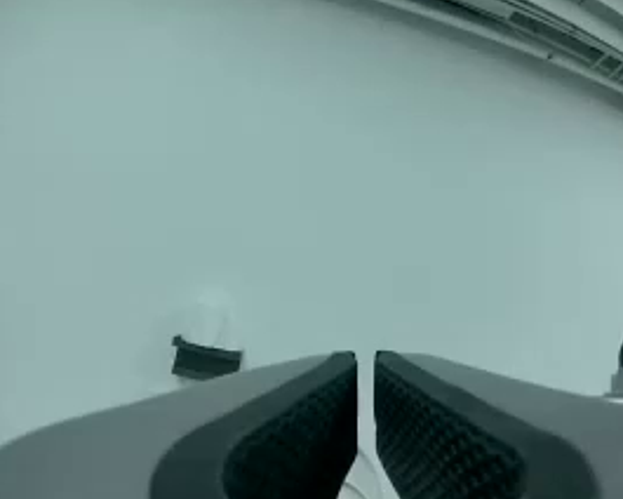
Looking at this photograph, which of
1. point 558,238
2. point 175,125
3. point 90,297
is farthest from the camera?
point 558,238

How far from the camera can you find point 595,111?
134.6 cm

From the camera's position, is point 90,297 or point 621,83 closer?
point 90,297

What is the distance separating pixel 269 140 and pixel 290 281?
1.465 ft

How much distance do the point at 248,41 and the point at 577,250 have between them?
4.943 feet

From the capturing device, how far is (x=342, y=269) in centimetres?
105.8

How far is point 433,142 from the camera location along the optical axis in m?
1.18

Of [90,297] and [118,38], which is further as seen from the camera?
[118,38]

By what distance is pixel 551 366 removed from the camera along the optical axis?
1090mm

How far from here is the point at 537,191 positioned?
1.20m

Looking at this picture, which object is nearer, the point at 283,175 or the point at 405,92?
the point at 283,175

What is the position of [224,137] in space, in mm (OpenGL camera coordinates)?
(-280, 343, -1074)

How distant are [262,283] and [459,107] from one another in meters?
0.98

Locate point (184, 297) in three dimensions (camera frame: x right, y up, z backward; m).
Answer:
(-0.350, -0.139, -0.990)

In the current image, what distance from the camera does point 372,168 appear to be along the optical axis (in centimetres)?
112.3

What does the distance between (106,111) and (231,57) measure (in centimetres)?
45.9

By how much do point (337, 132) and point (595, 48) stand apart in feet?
4.71

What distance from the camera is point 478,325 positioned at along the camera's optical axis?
108.3cm

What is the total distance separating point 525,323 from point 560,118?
95.3cm

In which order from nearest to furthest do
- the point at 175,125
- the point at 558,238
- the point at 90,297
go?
1. the point at 90,297
2. the point at 175,125
3. the point at 558,238

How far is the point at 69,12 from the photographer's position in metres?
1.06

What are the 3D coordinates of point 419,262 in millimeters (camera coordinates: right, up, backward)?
(338, -47, -1093)

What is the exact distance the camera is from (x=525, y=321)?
110.7 centimetres
